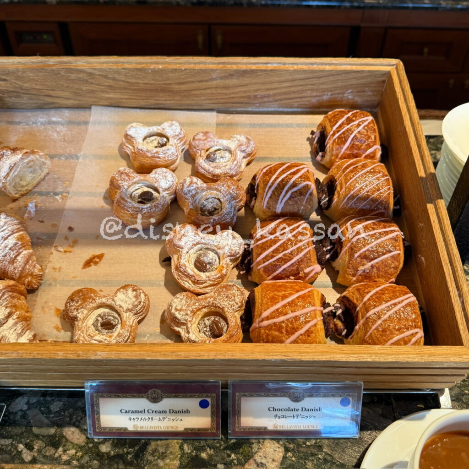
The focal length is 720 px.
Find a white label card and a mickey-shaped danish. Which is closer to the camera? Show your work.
White label card: at (153, 409), depth ≈ 57.6 cm
Mickey-shaped danish: at (106, 314), depth ≈ 64.7 cm
Comparison: 57.6 < 64.7
Closer to the camera: white label card
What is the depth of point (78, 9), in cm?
94.9
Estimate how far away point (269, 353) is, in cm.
55.2
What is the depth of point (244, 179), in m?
0.77
